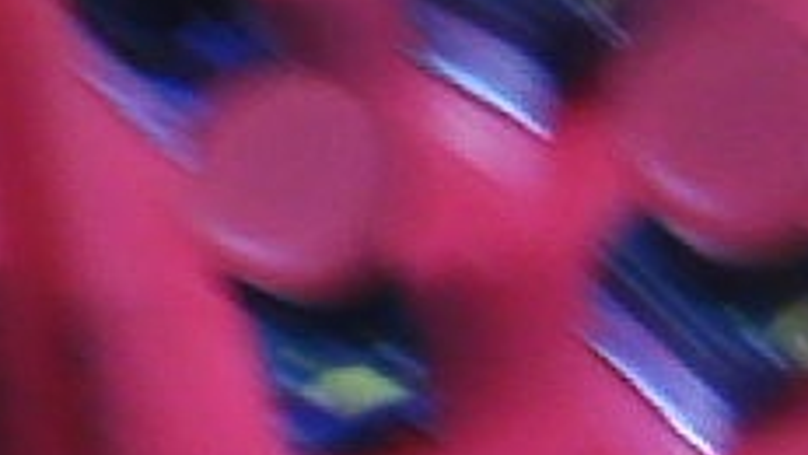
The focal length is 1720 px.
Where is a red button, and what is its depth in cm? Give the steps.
Location: (292, 190)
Endpoints: (265, 289), (330, 82)
Span in the image = √((330 - 265)² + (289 - 82)²) = 217 px
Actual span ≈ 3.6 cm
Distance = focal length · actual span / span in the image = 1720 · 3.6 / 217 = 28.5 cm
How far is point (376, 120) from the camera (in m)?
0.275
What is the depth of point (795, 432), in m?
0.328
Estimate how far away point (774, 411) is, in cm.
32.8
